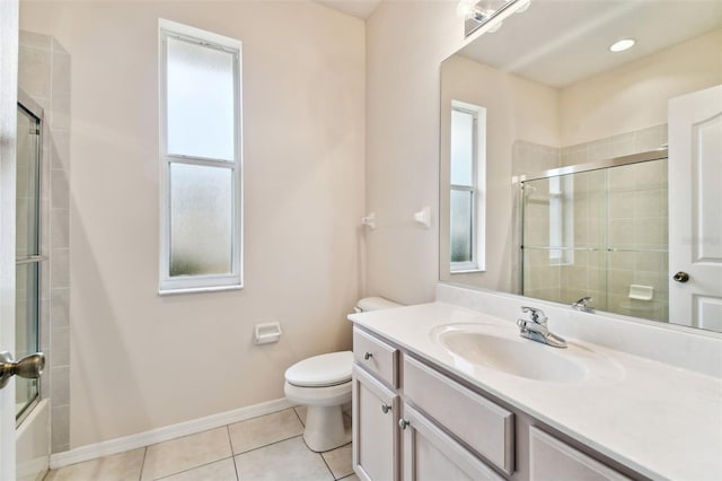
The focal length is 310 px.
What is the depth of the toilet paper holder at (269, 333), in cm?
203.2
